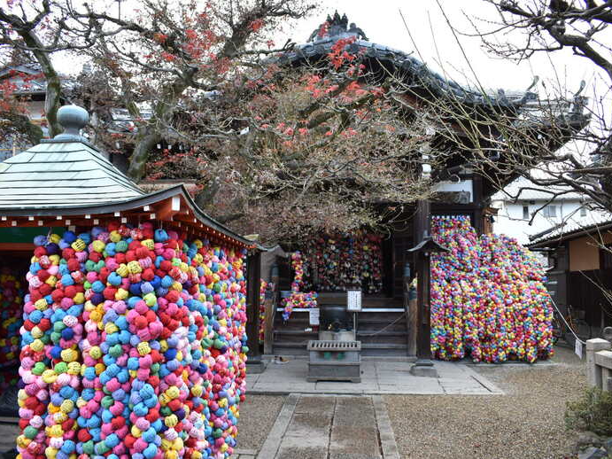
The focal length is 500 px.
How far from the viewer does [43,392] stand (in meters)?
3.87

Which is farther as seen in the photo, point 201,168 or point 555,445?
point 201,168

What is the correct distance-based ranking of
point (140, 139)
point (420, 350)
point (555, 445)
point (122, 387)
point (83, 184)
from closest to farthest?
point (122, 387)
point (83, 184)
point (555, 445)
point (140, 139)
point (420, 350)

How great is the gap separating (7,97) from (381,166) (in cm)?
687

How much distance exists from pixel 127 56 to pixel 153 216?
16.9 feet

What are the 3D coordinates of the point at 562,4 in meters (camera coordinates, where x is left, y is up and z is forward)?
(-2.08, 1.82, 4.10)

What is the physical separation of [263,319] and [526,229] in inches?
1134

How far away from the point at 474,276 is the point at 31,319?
1038 centimetres

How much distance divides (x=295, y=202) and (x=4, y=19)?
5.04 m

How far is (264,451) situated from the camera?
6.06 m

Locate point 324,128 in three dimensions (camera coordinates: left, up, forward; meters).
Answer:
(-0.36, 1.97, 9.86)

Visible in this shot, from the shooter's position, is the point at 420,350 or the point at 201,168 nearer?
the point at 201,168

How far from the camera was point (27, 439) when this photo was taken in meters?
3.84

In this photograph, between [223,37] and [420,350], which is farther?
[420,350]

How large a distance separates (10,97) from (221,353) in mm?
7189

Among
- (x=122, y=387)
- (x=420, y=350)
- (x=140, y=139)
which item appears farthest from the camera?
(x=420, y=350)

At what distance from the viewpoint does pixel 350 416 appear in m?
7.58

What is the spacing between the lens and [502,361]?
39.8 feet

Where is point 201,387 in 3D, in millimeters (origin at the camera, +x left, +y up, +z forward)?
(898, -1357, 4314)

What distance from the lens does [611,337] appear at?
539cm

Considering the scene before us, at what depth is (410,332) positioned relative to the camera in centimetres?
1191

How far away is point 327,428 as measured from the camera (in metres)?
6.99

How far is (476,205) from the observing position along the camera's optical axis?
1351 centimetres
